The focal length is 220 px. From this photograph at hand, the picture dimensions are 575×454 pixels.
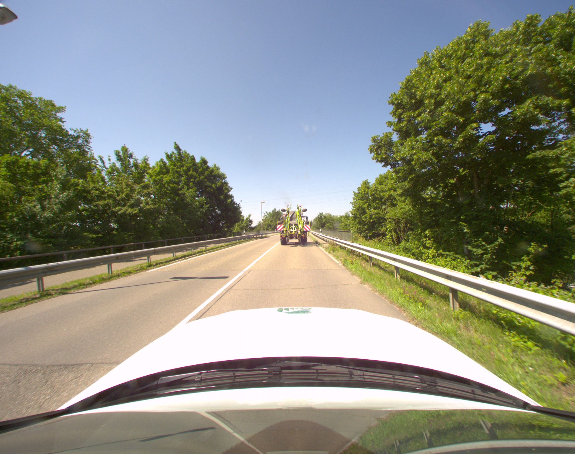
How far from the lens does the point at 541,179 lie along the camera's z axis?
296 inches

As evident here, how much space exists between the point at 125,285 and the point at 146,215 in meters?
12.0

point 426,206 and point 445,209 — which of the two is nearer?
point 445,209

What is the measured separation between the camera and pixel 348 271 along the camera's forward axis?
7.08 m

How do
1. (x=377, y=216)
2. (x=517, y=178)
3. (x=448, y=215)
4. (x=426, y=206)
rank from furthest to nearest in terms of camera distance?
(x=377, y=216) > (x=426, y=206) > (x=448, y=215) > (x=517, y=178)

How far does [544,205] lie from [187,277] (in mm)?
16951

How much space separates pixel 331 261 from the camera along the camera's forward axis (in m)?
9.05

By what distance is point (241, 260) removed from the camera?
988cm

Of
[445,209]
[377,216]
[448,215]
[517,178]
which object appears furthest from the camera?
[377,216]

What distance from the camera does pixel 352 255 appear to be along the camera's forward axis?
9.22 metres

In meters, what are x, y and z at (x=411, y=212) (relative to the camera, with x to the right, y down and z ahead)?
(7.87, -0.89, 14.08)

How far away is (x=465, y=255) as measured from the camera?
8.54 metres

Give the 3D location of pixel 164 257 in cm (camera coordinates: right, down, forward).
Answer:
(-704, 171, 1191)

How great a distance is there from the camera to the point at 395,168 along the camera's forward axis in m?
9.39

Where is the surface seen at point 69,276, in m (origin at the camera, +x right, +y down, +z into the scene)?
(-8.58, 1.93, 8.33)

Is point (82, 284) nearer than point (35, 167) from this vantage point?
Yes

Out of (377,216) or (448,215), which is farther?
(377,216)

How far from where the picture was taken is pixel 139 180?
18396mm

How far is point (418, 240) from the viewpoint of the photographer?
41.4 ft

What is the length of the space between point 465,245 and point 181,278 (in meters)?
10.3

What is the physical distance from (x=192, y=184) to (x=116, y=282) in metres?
22.7

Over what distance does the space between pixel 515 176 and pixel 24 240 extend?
18.3 meters

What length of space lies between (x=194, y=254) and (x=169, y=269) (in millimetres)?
4110
